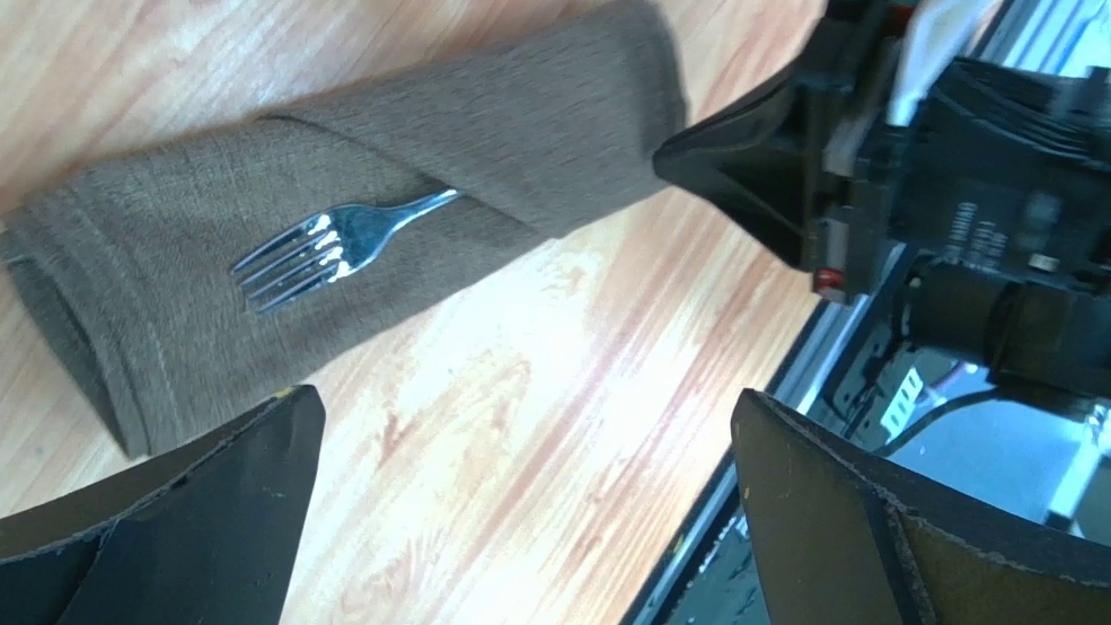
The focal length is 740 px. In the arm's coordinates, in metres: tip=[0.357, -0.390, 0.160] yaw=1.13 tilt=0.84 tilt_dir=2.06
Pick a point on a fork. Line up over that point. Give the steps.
Fork: at (311, 255)
Where the gripper would land: (319, 288)
Offset right in the image ≈ -0.001 m
Offset up in the image ≈ 0.012 m
Image right, in the arm's axes = (cos(yaw), sin(yaw)) = (cos(1.13), sin(1.13)) = (0.427, 0.904)
Image up, in the arm's axes = (-sin(yaw), cos(yaw)) = (-0.904, 0.427)
Move = offset right * image right + offset up * image up = -0.001 * (0.427, 0.904) + 0.012 * (-0.904, 0.427) = (-0.011, 0.004) m
Goal = tip + move = (0.357, -0.390) + (-0.011, 0.004) = (0.346, -0.386) m
Distance to move = sqrt((-0.011)^2 + 0.004^2) = 0.012 m
Lined up already (within 0.02 m)? 0.012 < 0.02, so yes
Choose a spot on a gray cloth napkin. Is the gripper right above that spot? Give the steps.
Gray cloth napkin: at (532, 122)
Where the gripper would land: (319, 288)
Offset right in the image ≈ 0.082 m
Offset up in the image ≈ 0.058 m
Image right, in the arm's axes = (cos(yaw), sin(yaw)) = (cos(1.13), sin(1.13)) = (0.427, 0.904)
Image up, in the arm's axes = (-sin(yaw), cos(yaw)) = (-0.904, 0.427)
Move = offset right * image right + offset up * image up = 0.082 * (0.427, 0.904) + 0.058 * (-0.904, 0.427) = (-0.017, 0.099) m
Goal = tip + move = (0.357, -0.390) + (-0.017, 0.099) = (0.340, -0.291) m
Distance to move = sqrt((-0.017)^2 + 0.099^2) = 0.100 m
Lined up (within 0.02 m)? 0.100 >= 0.02, so no
